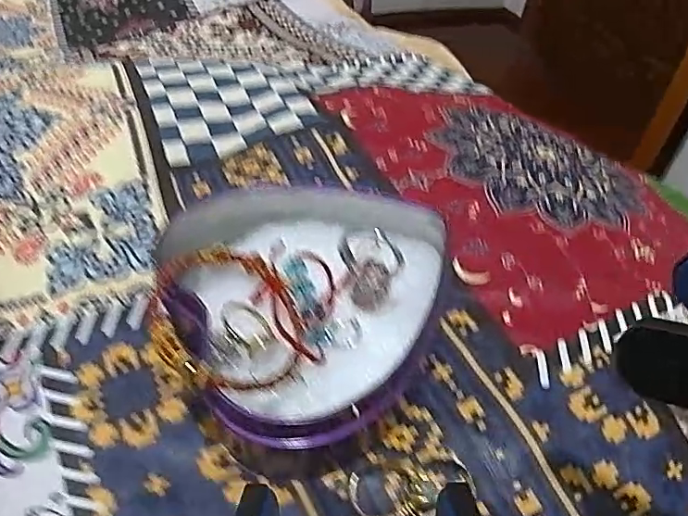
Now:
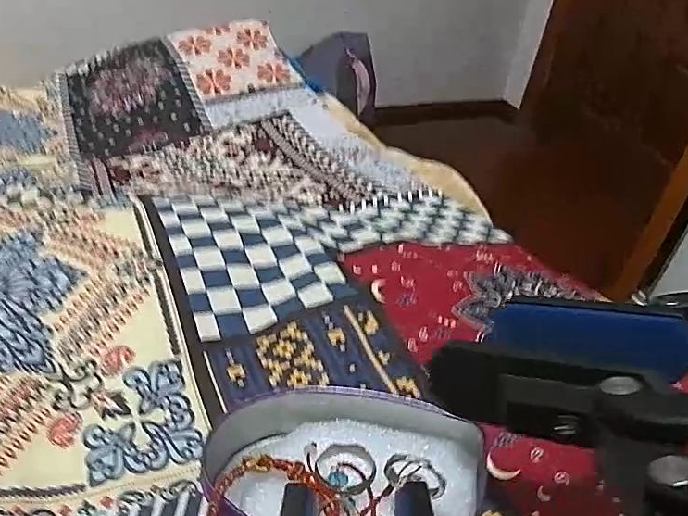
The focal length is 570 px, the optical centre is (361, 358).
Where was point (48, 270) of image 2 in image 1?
[25, 117]
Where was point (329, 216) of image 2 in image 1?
[306, 68]
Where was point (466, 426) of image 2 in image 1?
[428, 220]
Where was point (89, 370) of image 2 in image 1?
[57, 195]
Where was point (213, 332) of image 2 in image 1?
[181, 157]
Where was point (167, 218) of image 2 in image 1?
[143, 69]
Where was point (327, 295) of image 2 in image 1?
[296, 121]
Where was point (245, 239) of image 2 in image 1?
[220, 83]
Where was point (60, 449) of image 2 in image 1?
[24, 267]
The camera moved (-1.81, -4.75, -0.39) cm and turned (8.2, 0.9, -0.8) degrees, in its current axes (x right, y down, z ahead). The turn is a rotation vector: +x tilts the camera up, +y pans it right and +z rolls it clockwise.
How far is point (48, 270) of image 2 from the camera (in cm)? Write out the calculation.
In image 1: (25, 117)
Lens distortion: too large to triangulate
Estimated depth ≈ 25.6 cm
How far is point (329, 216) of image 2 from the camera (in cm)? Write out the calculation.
In image 1: (306, 68)
Lens distortion: too large to triangulate
Estimated depth ≈ 37.0 cm
